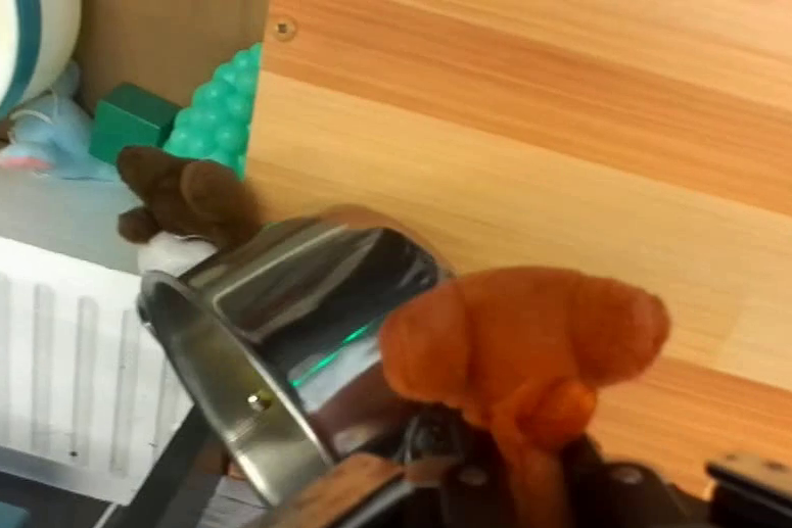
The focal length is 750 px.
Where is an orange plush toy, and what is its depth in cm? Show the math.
Location: (506, 345)
Endpoints: (380, 332), (587, 424)
Apparent span = sqrt((587 - 380)^2 + (424 - 332)^2) = 227 px
True span: about 4.4 cm
Distance = focal length * true span / apparent span = 750 * 4.4 / 227 = 14.5 cm
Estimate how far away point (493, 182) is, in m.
0.273
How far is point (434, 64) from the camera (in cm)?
25.5
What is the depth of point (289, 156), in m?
0.274
